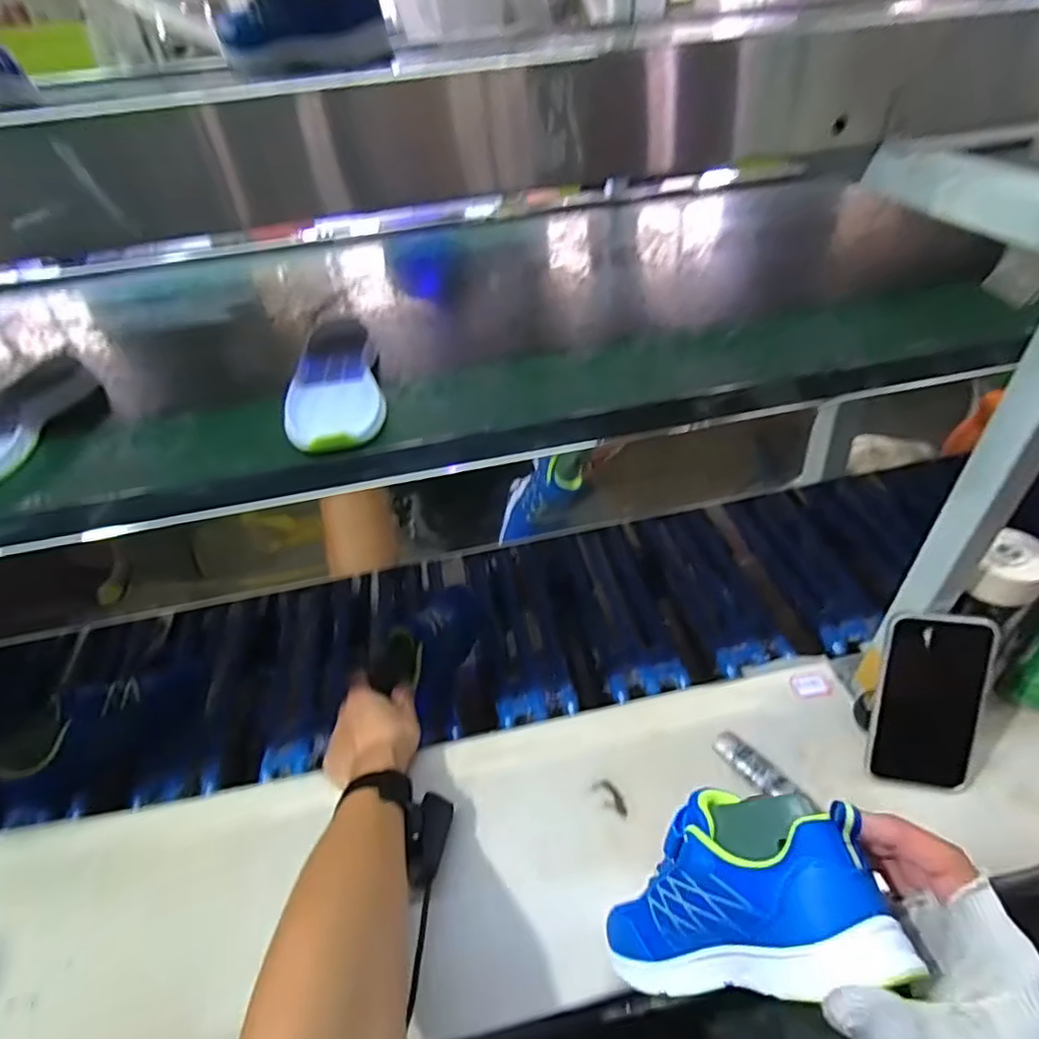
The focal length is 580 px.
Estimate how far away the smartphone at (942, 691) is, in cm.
51.2
